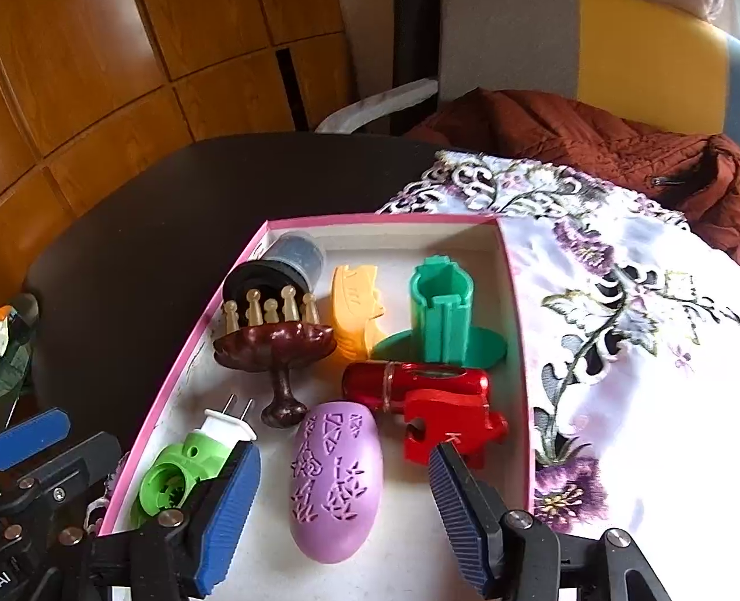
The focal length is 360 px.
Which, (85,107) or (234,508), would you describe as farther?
(85,107)

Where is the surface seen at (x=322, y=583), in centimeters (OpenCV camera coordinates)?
(-1.9, 12.2, 12.0)

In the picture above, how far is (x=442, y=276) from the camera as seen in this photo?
0.174 meters

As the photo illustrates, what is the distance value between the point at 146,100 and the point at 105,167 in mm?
204

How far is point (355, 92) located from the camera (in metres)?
1.293

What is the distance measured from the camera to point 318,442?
0.144 metres

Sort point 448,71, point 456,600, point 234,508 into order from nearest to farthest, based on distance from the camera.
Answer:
1. point 234,508
2. point 456,600
3. point 448,71

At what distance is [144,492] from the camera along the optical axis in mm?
117

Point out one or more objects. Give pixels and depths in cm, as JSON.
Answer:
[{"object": "pink-rimmed white box", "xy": [515, 366], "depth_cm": 16.8}, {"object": "floral cloth", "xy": [638, 308], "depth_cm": 21.4}, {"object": "green holder", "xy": [442, 319], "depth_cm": 15.8}, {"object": "dark jar", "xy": [297, 258], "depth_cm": 22.7}, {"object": "brown jacket", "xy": [609, 139], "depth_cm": 52.2}]

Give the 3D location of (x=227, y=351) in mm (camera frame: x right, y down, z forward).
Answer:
(-70, 24, 164)

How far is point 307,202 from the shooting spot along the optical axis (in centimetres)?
36.7

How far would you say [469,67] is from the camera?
77.9 centimetres

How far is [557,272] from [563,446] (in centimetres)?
13.4

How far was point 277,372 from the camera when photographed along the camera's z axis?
0.179 m

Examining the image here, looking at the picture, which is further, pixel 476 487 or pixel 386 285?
pixel 386 285

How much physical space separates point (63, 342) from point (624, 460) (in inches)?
19.21

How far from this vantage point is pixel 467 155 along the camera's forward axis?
356 millimetres

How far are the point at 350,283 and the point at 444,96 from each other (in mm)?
889
